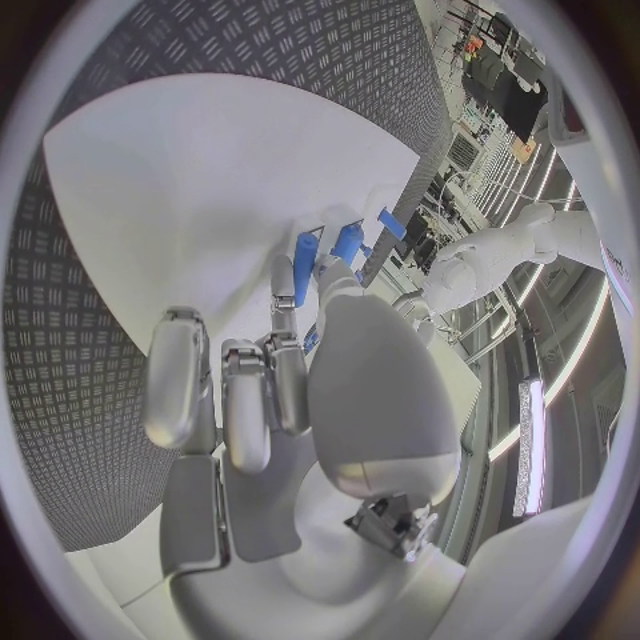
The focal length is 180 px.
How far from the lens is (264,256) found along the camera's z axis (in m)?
0.114

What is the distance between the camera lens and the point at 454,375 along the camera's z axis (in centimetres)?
101.3

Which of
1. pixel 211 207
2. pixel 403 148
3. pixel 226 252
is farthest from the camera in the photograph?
pixel 403 148

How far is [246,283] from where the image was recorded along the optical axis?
0.116 meters

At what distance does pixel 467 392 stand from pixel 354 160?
147.9cm

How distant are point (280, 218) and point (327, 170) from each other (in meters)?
0.042

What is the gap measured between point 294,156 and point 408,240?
2.034m

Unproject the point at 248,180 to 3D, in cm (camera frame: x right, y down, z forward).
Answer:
(-3.0, -5.2, 7.1)

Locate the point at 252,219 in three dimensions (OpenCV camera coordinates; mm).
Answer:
(-32, -43, 87)

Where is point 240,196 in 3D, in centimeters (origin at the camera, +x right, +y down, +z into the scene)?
(-3.4, -4.6, 7.3)

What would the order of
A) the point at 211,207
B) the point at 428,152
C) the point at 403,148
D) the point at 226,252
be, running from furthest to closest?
the point at 428,152 > the point at 403,148 > the point at 226,252 > the point at 211,207

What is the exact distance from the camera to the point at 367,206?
189 millimetres

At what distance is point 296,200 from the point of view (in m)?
0.103

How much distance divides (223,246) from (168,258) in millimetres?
28

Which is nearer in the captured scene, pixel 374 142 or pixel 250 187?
pixel 250 187

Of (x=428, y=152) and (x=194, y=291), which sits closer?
(x=194, y=291)

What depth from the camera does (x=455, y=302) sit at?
30.2 cm

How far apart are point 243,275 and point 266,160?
0.058 meters

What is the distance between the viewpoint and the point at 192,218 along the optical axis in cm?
6.1

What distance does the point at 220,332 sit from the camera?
0.406ft

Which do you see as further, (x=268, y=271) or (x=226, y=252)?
(x=268, y=271)

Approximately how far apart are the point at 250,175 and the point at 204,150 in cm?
2.5

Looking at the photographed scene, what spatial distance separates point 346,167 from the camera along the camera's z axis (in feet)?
0.383
